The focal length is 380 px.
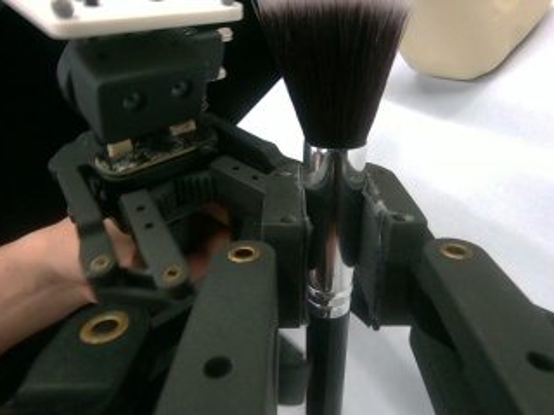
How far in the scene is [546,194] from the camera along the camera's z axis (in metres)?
0.171

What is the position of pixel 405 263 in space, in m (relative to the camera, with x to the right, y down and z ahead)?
(0.027, 0.012, 0.078)

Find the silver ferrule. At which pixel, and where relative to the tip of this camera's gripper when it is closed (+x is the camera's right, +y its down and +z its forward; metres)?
[329, 227], offset (-0.003, -0.002, -0.021)

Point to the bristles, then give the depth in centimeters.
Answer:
(333, 59), 7.5 centimeters

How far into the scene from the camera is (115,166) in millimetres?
152

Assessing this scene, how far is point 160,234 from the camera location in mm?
125

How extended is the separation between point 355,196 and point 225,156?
0.298 feet

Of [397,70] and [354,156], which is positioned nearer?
[354,156]

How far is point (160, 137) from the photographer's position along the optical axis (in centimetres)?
16.8

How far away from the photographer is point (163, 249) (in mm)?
120

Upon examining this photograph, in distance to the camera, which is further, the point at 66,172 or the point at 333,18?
the point at 66,172

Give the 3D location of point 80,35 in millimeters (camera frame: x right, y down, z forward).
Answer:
(-67, -59, 132)

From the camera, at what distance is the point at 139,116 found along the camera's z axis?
0.507 ft

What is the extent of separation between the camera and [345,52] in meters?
0.073

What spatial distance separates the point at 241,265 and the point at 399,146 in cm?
22.1

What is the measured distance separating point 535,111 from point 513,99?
19mm

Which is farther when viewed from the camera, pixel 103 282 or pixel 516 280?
pixel 516 280

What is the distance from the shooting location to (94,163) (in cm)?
14.9

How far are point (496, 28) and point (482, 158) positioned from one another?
0.082 metres
